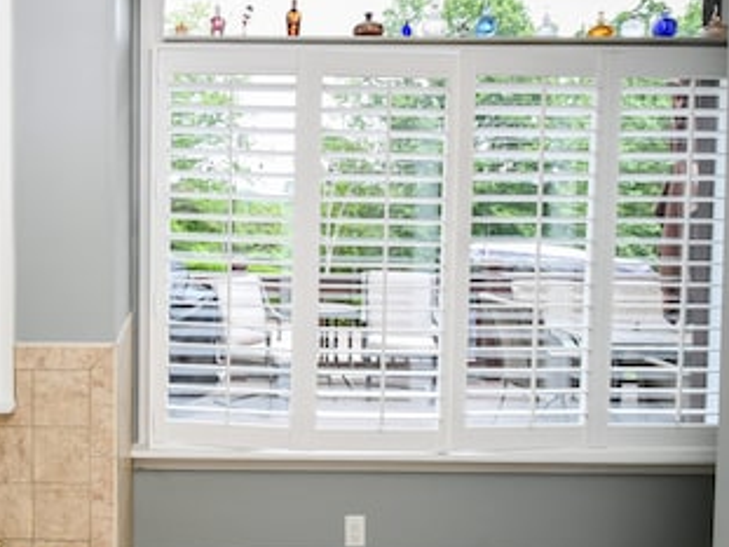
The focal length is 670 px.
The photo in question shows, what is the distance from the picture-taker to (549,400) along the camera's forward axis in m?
2.74

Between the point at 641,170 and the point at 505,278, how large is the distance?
0.62 metres

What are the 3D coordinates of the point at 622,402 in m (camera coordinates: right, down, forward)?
(0.90, 0.46, 2.81)

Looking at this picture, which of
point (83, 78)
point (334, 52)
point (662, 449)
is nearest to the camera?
point (83, 78)

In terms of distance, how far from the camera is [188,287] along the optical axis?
2.39 m

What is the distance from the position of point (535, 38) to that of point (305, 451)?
5.60 feet

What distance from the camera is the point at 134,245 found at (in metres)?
2.34

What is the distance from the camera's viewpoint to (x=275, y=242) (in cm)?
242

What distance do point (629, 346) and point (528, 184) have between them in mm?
703

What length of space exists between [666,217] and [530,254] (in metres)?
0.51

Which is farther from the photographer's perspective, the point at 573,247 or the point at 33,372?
the point at 573,247

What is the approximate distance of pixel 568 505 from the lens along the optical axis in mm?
2855

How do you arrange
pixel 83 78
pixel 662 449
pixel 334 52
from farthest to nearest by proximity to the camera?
pixel 662 449, pixel 334 52, pixel 83 78

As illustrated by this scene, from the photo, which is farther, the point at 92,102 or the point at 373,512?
the point at 373,512

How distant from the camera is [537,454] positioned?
2738 millimetres

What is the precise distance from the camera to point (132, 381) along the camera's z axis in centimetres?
239

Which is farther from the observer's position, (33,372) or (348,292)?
(348,292)

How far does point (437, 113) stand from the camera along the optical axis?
8.15ft

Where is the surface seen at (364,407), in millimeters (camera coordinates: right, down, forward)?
(-24, 479, 2574)

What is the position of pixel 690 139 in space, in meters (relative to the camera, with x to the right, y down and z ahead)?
(1.12, -0.49, 2.69)

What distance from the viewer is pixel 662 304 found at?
2756mm

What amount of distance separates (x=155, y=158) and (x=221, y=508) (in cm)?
133

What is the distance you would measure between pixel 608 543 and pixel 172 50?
2458 mm
